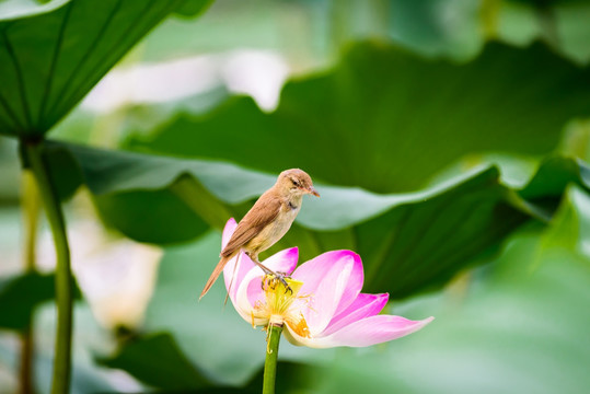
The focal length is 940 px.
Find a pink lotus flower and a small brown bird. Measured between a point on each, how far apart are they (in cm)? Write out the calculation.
Pink lotus flower: at (312, 300), depth ≈ 94.0 cm
Small brown bird: at (266, 221), depth ≈ 94.4 cm
Difference across the image ≈ 9.1 cm
Depth difference = 94.4 − 94.0 = 0.4 cm
Straight-line distance = √(difference across the image² + depth difference²) = √(9.1² + 0.4²) = 9.1 cm
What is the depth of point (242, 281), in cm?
95.6
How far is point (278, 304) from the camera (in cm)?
94.4
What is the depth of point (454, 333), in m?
1.154
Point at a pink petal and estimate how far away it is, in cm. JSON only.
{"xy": [370, 332], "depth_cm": 88.9}
